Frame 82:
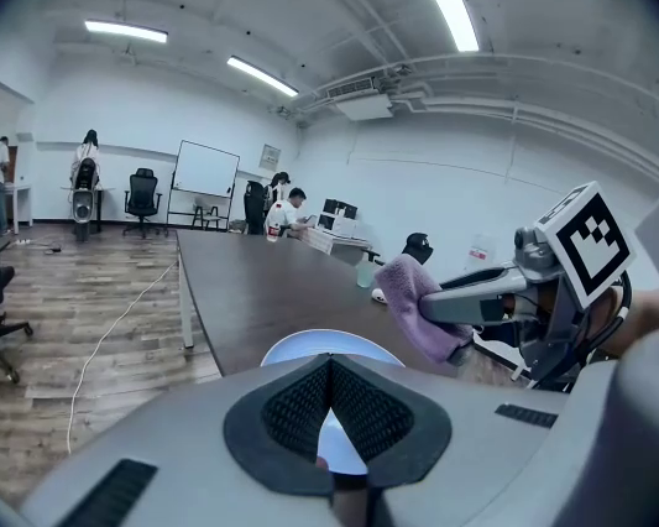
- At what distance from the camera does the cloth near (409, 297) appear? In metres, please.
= 0.17
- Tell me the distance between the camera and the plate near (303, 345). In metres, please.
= 0.32
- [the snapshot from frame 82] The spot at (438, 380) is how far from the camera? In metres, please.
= 0.07
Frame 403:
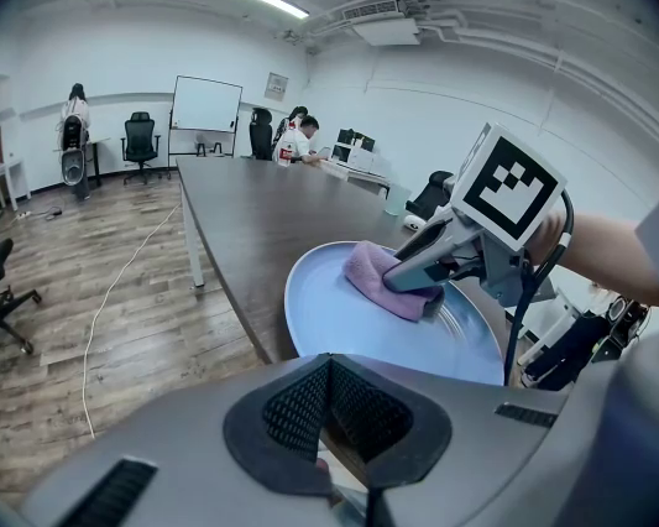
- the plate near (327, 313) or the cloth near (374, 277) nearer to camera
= plate
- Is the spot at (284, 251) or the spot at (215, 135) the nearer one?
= spot at (284, 251)
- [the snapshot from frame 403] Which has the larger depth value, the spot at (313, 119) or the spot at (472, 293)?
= spot at (313, 119)
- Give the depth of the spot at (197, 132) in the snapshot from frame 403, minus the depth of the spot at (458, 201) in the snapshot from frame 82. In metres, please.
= 0.42
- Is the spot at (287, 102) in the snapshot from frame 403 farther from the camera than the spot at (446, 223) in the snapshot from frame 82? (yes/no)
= Yes
